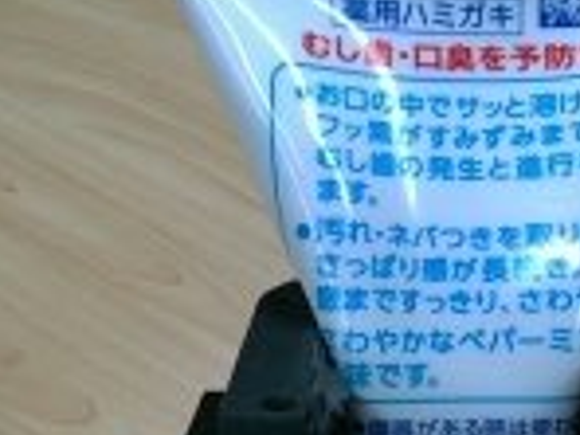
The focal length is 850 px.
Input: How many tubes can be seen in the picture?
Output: There is one tube.
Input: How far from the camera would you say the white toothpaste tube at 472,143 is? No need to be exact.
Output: approximately 8cm
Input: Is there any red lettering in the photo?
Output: Yes, there is.
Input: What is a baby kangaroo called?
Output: A joey
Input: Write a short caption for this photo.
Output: Toothpaste tube with Japanese text above a wooden surface
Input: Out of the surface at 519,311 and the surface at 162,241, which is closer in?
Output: the surface at 519,311
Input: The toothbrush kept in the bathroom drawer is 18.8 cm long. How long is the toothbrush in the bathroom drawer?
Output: The toothbrush is 18.8 cm long.
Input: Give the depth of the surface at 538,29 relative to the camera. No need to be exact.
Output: approximately 8cm
